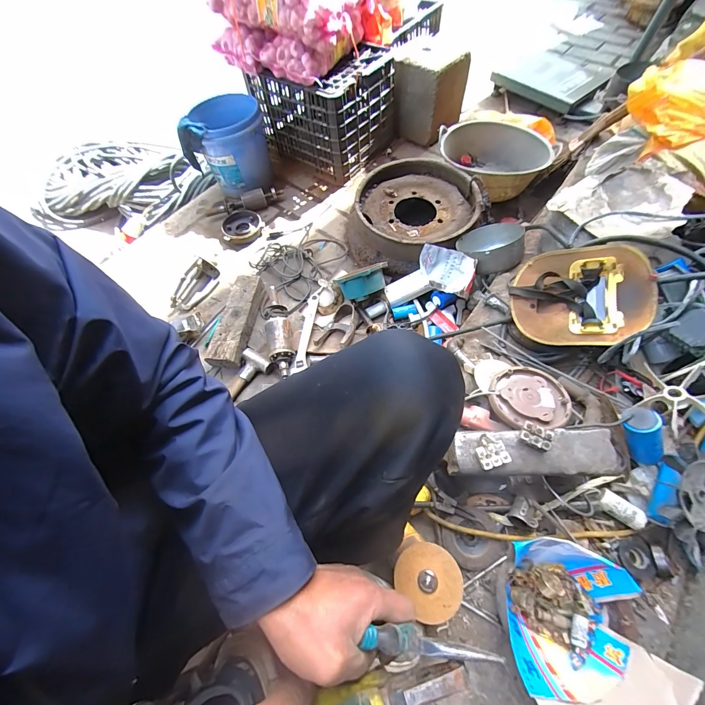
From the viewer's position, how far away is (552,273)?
0.714 m

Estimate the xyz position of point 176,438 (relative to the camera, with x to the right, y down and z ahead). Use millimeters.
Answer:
(-155, 76, 288)

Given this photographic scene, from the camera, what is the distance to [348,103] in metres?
1.159

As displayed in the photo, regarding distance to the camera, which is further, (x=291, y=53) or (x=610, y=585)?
(x=291, y=53)

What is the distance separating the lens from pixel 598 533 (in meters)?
0.553

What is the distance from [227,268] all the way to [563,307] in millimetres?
1042

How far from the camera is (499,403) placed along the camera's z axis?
0.631 meters

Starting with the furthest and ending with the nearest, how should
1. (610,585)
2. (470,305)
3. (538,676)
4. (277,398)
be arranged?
(470,305), (610,585), (538,676), (277,398)

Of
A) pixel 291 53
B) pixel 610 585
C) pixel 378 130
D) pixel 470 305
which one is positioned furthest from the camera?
pixel 378 130

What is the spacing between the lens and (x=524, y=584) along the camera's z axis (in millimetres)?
519

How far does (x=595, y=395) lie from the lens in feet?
2.168

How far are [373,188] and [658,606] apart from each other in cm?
125.1

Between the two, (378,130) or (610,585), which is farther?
(378,130)

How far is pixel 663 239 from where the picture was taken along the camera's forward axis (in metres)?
0.725

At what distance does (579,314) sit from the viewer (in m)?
0.691

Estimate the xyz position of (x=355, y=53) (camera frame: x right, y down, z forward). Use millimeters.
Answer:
(12, -1163, 1267)

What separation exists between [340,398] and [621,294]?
0.701 meters

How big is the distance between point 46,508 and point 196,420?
5.40 inches

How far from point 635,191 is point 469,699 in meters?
1.078

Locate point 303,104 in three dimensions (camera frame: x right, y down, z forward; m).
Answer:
(-0.192, -0.974, 1.278)

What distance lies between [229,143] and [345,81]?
1.585 feet

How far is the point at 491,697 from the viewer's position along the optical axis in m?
0.485

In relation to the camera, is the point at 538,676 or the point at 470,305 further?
the point at 470,305
